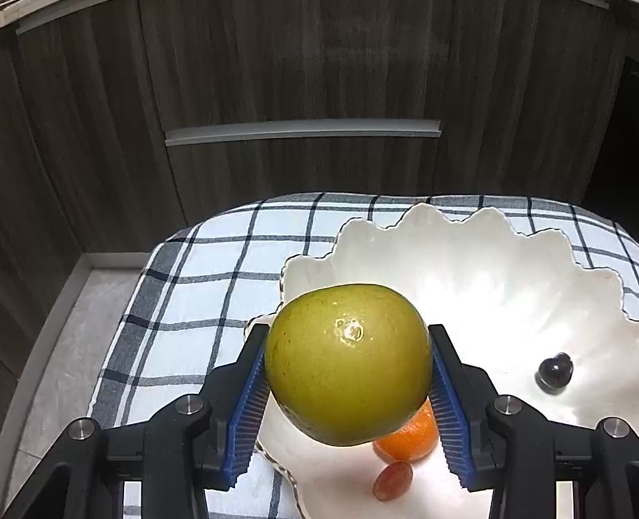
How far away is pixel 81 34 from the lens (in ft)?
1.844

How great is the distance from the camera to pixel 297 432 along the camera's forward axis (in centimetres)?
21.1

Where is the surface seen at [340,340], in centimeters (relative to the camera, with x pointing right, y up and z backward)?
(0.5, -1.9, -8.7)

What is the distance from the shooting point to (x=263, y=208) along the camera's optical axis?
0.424 meters

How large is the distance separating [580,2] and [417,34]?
36.3 centimetres

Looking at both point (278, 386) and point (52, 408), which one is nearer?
point (278, 386)

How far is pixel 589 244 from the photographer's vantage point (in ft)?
1.147

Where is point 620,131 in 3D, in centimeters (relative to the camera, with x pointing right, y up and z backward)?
(63.8, 26.7, -58.5)

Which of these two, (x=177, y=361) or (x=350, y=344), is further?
(x=177, y=361)

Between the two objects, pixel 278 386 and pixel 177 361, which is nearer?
pixel 278 386

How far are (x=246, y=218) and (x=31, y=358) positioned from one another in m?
0.776

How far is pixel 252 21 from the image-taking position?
580mm

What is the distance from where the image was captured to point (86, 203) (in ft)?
2.818

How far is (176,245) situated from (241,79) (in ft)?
1.418

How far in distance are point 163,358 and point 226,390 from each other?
0.231 metres

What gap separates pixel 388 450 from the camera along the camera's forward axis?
0.204m

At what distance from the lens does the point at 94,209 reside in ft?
2.866

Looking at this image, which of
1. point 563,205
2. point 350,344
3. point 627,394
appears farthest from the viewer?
point 563,205

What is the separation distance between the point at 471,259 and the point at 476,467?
10.59 inches

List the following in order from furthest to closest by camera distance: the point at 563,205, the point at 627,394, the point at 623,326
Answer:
the point at 563,205 > the point at 623,326 > the point at 627,394

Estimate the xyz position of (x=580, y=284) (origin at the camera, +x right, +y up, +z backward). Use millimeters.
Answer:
(211, -23, -256)

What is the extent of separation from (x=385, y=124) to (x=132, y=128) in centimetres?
54.4

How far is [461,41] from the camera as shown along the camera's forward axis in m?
0.587
